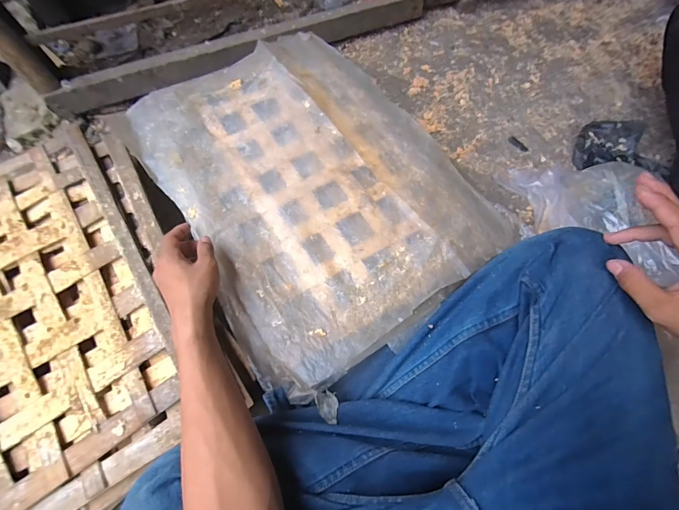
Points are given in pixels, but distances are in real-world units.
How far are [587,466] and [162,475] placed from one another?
1.331ft

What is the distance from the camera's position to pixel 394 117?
1.807 feet

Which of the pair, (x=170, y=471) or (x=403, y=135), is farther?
(x=403, y=135)

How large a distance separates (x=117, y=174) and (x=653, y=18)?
4.221 feet

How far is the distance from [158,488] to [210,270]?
0.221m

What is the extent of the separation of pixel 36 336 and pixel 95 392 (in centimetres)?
13.7

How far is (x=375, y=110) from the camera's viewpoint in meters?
0.559

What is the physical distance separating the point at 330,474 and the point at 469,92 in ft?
2.596

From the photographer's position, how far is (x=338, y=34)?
78.1 centimetres

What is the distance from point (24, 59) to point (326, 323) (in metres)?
0.713

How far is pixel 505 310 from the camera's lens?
377 millimetres

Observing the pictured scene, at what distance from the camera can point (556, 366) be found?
33.9 centimetres

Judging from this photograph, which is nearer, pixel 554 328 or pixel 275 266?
pixel 554 328

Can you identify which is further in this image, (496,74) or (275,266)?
(496,74)

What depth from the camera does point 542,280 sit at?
369mm

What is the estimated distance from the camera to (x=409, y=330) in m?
0.449

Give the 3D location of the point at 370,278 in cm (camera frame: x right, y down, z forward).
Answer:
(4.4, 3.3, 45.2)

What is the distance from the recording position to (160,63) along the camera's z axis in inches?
26.90

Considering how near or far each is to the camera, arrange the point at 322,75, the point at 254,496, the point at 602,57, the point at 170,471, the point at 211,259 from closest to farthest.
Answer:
the point at 254,496
the point at 170,471
the point at 211,259
the point at 322,75
the point at 602,57

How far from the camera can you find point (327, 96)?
22.64 inches

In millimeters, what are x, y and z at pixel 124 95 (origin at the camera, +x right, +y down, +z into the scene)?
(-454, -335, 680)

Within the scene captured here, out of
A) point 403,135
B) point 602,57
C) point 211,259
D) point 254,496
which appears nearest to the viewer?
point 254,496

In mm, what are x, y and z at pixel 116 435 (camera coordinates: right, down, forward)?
(-287, 232, 415)
